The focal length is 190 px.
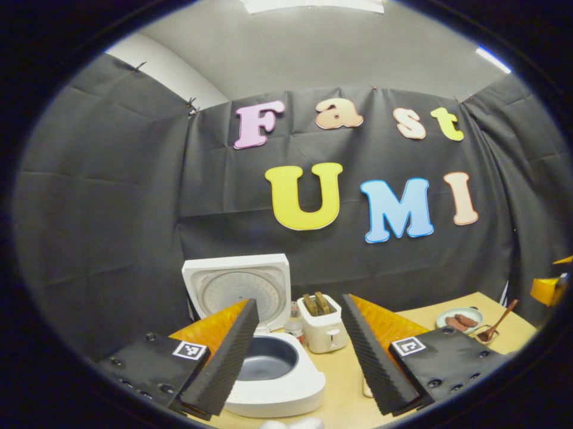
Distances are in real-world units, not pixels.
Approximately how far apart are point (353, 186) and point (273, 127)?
552 millimetres

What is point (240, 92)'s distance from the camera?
2.336 metres

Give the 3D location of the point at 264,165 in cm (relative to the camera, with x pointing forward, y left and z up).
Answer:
(91.1, 10.9, 27.6)

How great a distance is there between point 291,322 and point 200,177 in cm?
90.2

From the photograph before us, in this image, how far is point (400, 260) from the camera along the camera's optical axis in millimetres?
739

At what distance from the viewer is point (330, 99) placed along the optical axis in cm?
88.9

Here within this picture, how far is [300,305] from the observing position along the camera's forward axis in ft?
2.006

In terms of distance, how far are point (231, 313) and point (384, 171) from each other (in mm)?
904

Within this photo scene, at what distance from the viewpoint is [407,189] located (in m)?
0.762

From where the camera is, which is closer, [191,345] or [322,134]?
[191,345]

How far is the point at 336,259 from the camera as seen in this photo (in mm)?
804

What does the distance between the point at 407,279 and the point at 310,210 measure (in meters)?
0.606

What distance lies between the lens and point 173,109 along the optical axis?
0.879 metres

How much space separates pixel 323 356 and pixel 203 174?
109.2cm

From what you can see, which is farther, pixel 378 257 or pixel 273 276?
pixel 378 257

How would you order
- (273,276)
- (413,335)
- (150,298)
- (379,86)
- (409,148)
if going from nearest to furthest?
(413,335) < (273,276) < (150,298) < (409,148) < (379,86)

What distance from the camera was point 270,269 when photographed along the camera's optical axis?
422mm

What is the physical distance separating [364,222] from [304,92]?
93.1 cm

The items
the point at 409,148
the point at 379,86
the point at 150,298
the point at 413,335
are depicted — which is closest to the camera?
the point at 413,335

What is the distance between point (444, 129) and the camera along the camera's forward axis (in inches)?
28.57

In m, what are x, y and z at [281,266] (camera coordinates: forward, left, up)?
(0.420, 0.012, -0.135)

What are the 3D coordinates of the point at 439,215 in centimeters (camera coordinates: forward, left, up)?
(71.1, -74.1, -0.6)

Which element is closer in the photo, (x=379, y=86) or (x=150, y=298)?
(x=150, y=298)
